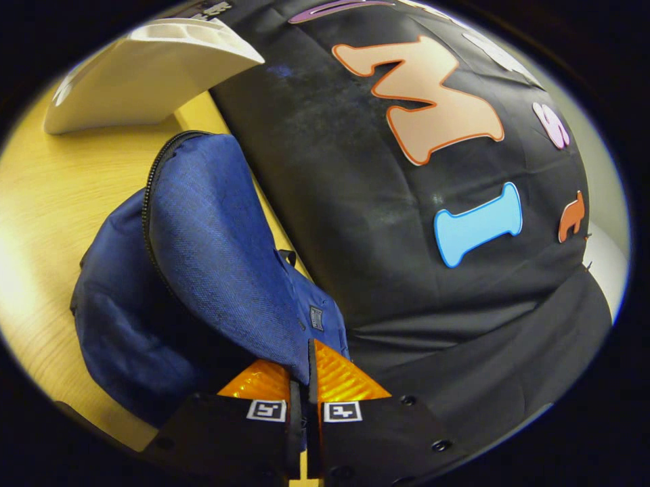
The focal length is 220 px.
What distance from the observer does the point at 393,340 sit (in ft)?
1.961

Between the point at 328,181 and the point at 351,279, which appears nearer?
the point at 328,181

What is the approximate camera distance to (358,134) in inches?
15.43

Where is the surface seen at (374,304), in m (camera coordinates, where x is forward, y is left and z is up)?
(0.548, -0.133, -0.184)

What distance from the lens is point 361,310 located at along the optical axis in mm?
559

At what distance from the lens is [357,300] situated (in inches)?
21.57

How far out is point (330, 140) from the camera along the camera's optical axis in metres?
0.405

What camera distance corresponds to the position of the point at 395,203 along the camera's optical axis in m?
0.440

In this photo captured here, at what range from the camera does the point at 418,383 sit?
0.550 metres

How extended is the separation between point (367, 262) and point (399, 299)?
158 millimetres

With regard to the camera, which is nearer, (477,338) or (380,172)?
(380,172)

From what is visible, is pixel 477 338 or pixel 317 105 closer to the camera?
pixel 317 105

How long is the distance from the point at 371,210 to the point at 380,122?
0.721 feet

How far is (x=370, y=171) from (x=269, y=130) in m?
0.245

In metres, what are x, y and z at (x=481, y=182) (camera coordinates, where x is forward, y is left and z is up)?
(0.390, -0.369, 0.163)

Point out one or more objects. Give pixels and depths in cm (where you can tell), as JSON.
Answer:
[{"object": "wooden bench", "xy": [42, 216]}, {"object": "white bookshelf", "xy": [144, 74]}, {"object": "black cloth wall", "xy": [380, 256], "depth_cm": 49.0}]

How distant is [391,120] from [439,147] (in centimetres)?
12.0

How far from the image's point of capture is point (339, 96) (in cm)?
35.8
